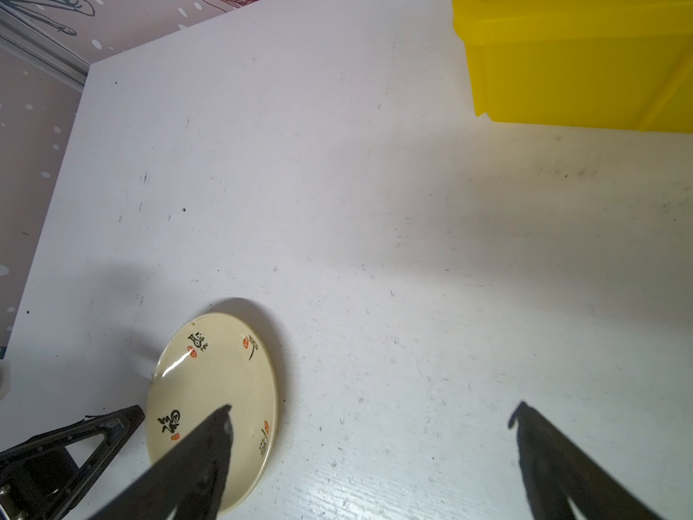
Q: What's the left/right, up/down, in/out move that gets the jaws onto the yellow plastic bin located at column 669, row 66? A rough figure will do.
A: Right: 14 cm, up: 10 cm and forward: 10 cm
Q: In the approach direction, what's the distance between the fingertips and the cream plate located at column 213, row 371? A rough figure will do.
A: 14 cm
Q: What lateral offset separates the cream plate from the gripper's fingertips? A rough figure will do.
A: Left: 15 cm
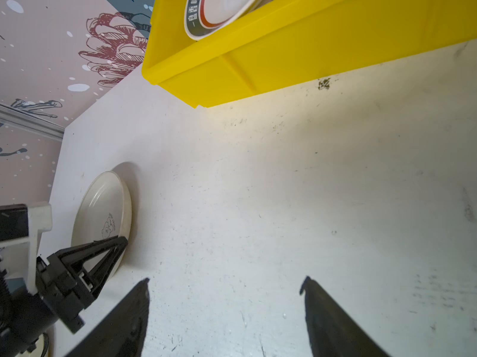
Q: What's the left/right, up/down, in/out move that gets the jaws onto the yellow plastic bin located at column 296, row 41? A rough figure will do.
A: Right: 6 cm, up: 11 cm and forward: 13 cm
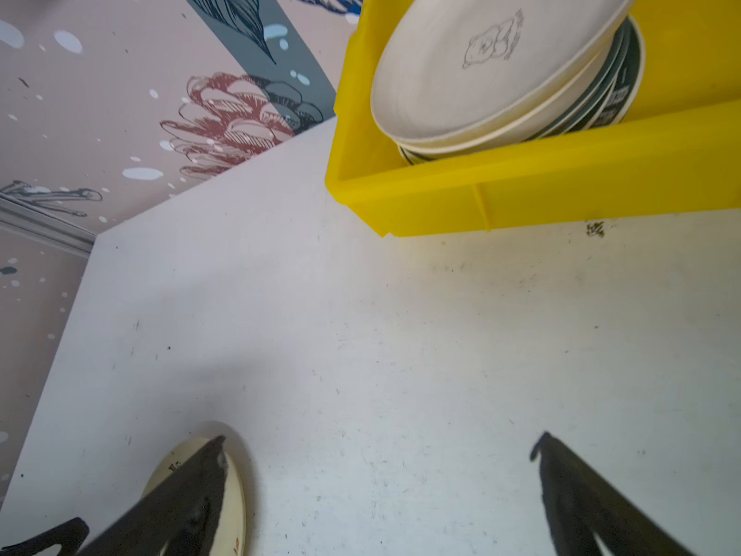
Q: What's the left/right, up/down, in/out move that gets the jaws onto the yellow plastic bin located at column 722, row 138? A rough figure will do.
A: Right: 15 cm, up: 8 cm and forward: 9 cm
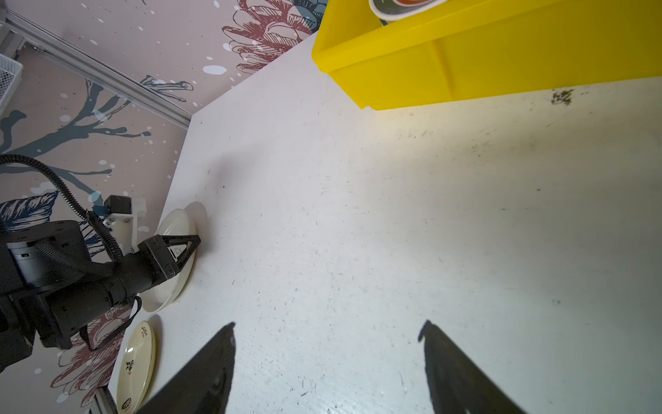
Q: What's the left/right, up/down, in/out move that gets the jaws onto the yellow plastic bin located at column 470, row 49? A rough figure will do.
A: Right: 10 cm, up: 10 cm and forward: 13 cm
